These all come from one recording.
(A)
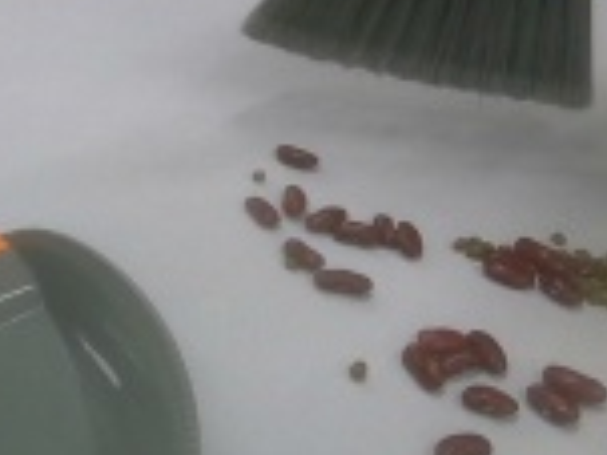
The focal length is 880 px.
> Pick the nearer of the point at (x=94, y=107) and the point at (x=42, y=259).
point at (x=42, y=259)
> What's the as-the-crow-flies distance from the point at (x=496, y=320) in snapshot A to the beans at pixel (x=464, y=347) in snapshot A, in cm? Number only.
2.2
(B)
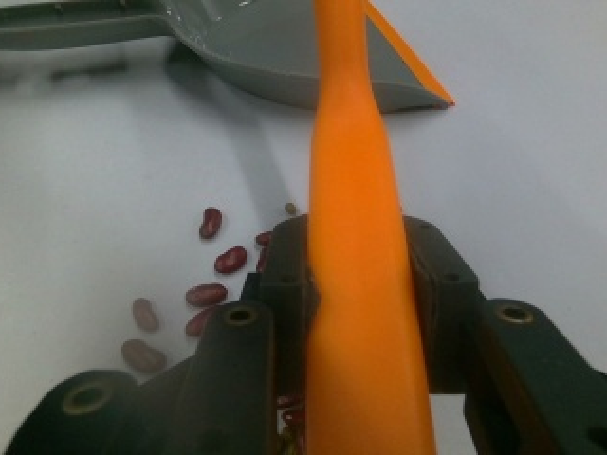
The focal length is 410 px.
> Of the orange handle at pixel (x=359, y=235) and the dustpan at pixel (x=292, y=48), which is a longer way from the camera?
dustpan
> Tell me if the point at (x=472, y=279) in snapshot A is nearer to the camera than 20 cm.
Nope
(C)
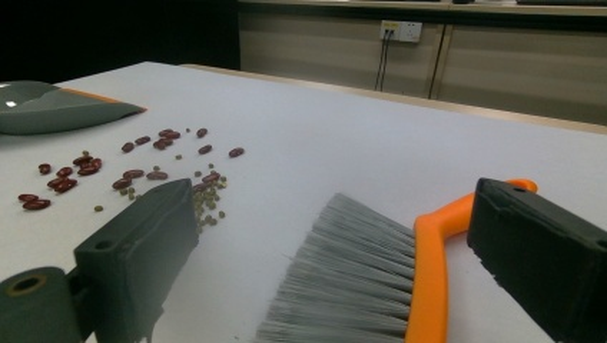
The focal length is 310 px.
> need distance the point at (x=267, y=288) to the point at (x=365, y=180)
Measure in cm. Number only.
12.9
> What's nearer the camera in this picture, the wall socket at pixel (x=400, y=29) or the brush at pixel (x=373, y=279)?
brush
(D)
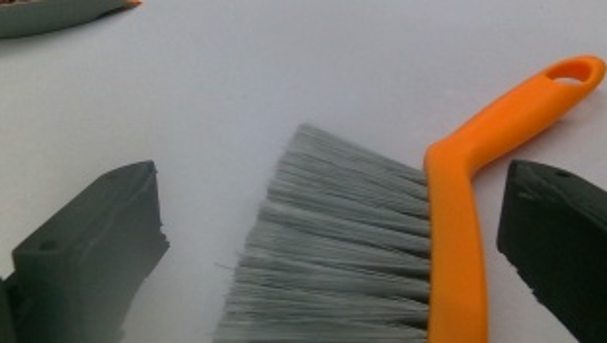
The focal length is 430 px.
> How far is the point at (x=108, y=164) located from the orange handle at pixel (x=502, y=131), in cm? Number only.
18.1
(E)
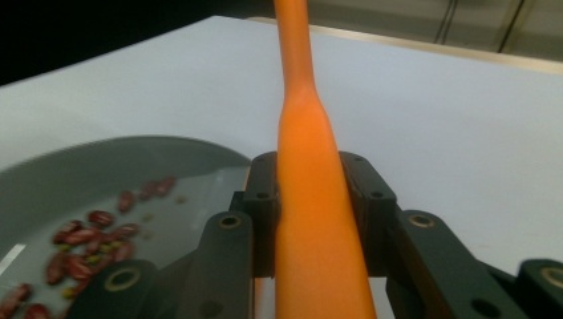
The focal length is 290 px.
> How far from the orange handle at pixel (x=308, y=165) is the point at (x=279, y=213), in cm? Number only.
2.0
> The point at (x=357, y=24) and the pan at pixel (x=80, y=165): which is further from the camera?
point at (x=357, y=24)
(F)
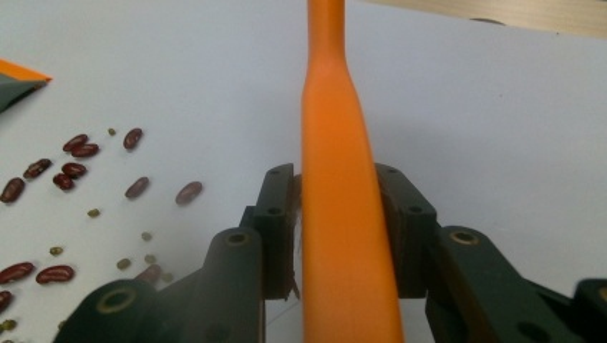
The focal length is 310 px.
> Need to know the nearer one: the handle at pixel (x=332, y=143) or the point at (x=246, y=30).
handle at pixel (x=332, y=143)
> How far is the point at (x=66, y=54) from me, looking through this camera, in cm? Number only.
27.3
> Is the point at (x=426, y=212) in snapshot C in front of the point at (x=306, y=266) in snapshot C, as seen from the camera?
Nope
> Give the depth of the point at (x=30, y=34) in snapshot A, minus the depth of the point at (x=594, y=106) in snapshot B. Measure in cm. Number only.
15.8
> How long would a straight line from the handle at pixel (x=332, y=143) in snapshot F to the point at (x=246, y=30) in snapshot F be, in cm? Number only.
22.7
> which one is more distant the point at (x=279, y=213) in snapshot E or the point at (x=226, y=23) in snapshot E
point at (x=226, y=23) in snapshot E
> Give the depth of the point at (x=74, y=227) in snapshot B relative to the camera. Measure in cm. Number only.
18.2
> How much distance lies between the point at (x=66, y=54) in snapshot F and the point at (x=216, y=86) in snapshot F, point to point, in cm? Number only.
15.8
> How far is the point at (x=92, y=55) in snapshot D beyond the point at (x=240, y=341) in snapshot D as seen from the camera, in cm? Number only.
14.3
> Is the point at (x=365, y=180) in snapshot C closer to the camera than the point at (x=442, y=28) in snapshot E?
Yep
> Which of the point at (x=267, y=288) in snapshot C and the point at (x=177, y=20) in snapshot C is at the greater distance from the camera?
point at (x=177, y=20) in snapshot C
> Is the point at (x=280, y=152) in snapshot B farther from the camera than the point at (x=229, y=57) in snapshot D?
Nope
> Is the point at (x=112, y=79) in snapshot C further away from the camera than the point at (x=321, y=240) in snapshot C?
Yep
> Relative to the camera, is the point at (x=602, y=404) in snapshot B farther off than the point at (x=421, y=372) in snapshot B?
Nope
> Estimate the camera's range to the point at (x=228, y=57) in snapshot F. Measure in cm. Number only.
24.9
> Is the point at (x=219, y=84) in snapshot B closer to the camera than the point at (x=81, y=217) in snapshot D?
Nope
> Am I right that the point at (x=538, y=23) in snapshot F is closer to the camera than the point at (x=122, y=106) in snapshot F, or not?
Nope
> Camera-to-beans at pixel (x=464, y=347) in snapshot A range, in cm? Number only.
26.1
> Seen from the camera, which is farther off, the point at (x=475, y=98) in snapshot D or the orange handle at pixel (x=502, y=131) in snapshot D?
point at (x=475, y=98) in snapshot D
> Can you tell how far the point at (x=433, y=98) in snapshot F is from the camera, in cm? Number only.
20.3
